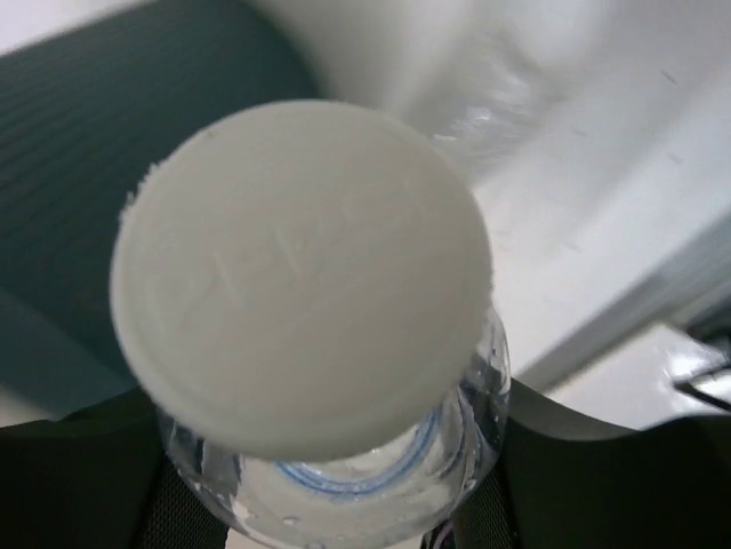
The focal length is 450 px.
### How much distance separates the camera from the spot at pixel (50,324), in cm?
14.5 centimetres.

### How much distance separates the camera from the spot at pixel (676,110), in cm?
25.3 centimetres.

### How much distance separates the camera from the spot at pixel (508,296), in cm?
41.4 centimetres.

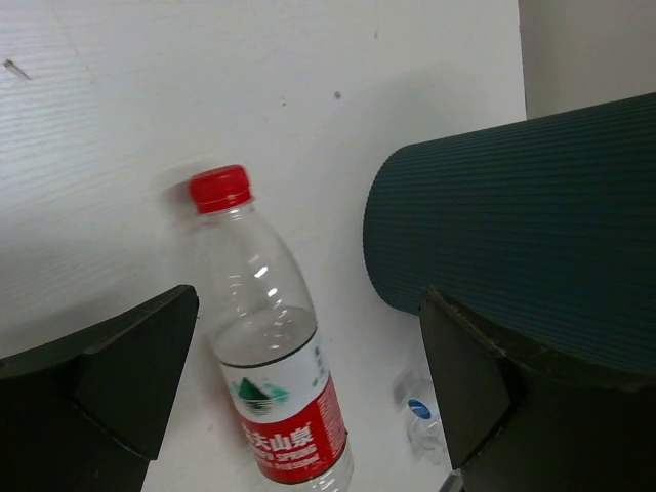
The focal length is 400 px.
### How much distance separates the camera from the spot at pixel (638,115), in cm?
21.8 centimetres.

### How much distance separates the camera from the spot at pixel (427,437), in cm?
45.9 centimetres.

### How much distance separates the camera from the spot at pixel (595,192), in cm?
21.4 centimetres.

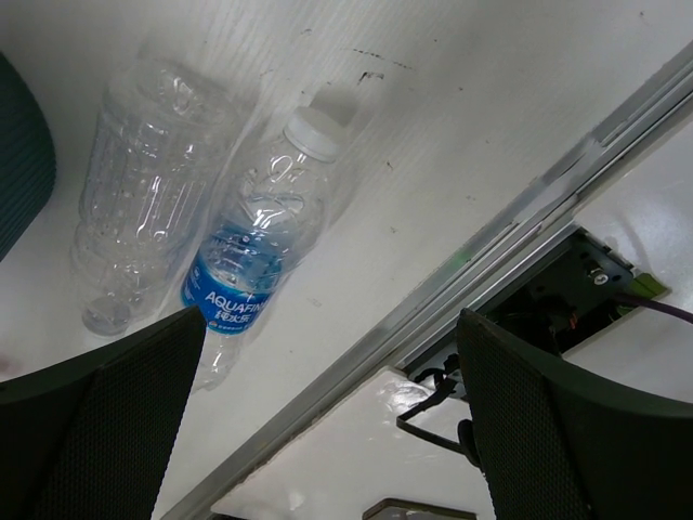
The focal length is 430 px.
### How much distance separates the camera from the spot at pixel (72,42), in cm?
22.1 centimetres.

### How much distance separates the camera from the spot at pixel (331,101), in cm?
24.1 centimetres.

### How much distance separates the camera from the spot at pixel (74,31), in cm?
21.7 centimetres.

